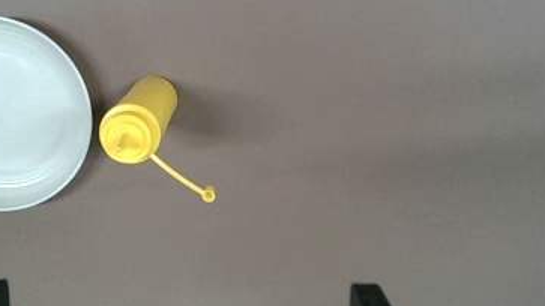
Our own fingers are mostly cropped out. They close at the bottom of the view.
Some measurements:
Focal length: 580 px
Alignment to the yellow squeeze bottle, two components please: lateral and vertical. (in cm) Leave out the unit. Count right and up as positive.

[-4.9, 0.1]

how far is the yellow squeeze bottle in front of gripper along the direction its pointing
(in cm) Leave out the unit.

26.9

